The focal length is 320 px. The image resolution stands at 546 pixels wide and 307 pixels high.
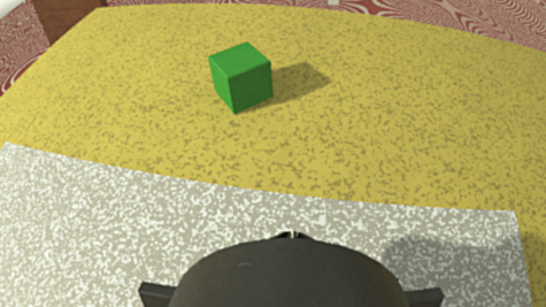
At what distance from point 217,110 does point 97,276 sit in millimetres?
165

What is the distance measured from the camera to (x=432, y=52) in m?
0.315

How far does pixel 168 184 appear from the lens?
22.3cm

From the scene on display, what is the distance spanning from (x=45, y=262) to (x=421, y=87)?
0.353 m

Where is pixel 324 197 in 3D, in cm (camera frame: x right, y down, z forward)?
(3.4, 2.9, 21.0)

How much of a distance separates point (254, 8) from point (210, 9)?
0.205ft

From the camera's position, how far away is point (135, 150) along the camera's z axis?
0.247m

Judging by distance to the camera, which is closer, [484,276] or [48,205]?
[484,276]

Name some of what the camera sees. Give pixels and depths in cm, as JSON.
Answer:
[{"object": "block", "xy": [241, 76], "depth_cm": 24.1}]

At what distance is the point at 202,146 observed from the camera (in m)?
0.245

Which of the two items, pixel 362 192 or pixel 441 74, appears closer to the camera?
pixel 362 192

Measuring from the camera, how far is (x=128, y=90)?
0.299 m

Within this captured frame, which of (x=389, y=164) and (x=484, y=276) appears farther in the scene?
(x=389, y=164)

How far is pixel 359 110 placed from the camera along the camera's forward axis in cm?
26.0

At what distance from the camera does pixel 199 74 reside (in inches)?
12.07

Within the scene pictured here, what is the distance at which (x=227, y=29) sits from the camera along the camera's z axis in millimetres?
363

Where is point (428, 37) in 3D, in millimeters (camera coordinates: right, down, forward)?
(189, -141, 337)

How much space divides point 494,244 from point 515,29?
8.930 ft
